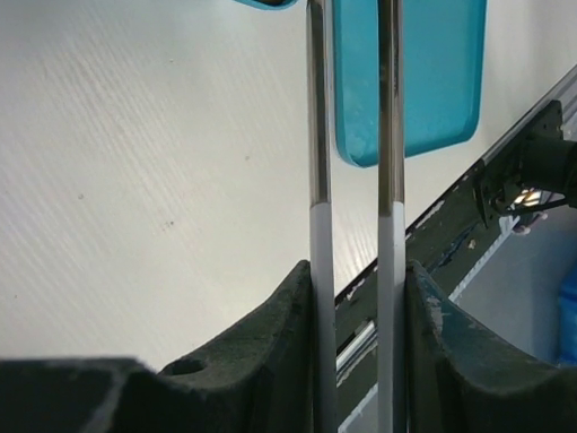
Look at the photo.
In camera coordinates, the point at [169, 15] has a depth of 10.9 in.
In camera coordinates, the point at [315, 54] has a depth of 5.7 in.
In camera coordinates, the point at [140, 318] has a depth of 12.3 in.
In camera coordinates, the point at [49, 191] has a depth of 10.4 in.
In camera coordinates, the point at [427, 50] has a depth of 16.0 in.
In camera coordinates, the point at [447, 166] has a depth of 18.5 in.
